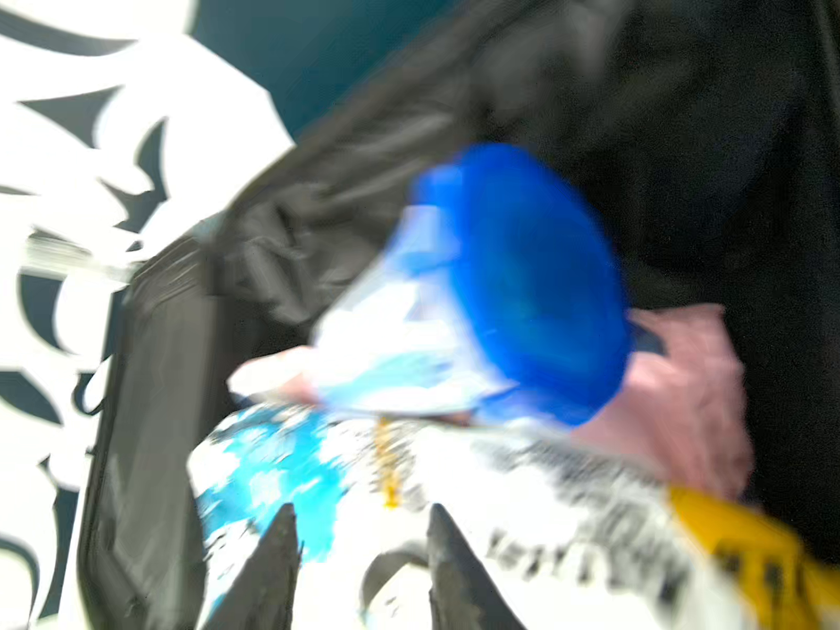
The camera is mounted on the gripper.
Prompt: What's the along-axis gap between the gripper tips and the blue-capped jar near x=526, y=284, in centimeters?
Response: 3

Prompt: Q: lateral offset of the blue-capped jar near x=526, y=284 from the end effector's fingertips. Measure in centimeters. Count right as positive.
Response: 5

